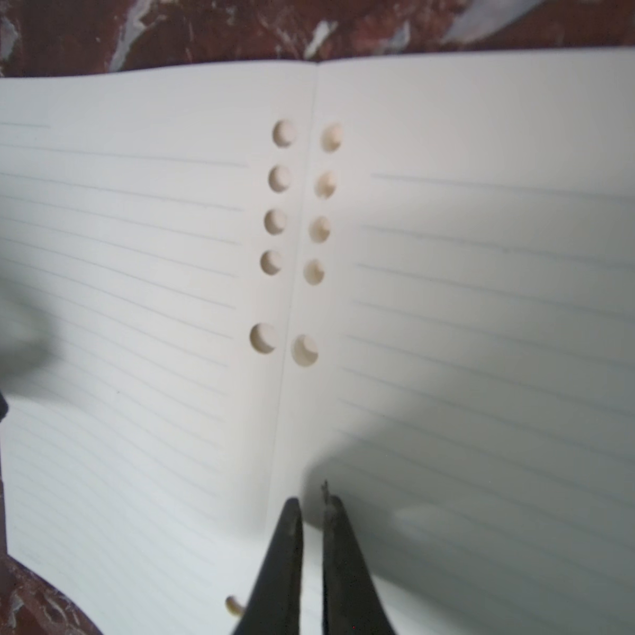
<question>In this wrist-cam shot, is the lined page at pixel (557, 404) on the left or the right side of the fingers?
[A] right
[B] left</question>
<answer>A</answer>
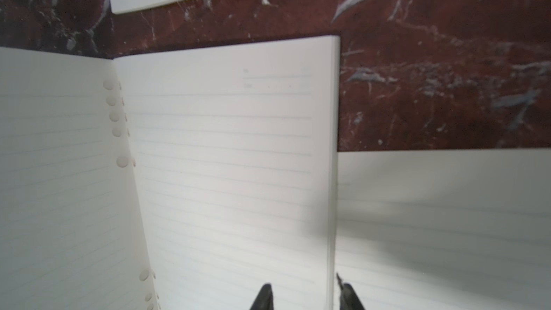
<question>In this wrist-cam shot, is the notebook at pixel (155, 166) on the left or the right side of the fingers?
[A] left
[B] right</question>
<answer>A</answer>
